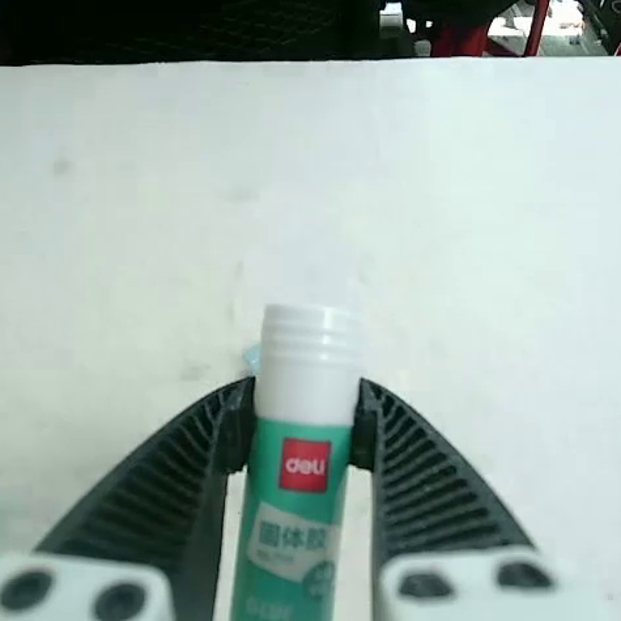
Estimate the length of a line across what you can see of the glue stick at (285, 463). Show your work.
Real span ~ 2.1 cm
Edge pixels: (249, 459), (346, 470)
Apparent span = sqrt((346 - 249)**2 + (470 - 459)**2) = 98 px
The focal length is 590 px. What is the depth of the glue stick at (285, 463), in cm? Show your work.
Depth = focal length * real span / apparent span = 590 * 2.1 / 98 = 12.6 cm
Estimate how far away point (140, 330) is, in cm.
29.4
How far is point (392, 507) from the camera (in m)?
0.09
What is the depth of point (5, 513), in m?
0.24
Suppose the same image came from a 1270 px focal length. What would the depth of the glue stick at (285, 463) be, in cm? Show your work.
Depth = focal length * real span / apparent span = 1270 * 2.1 / 98 = 27.2 cm
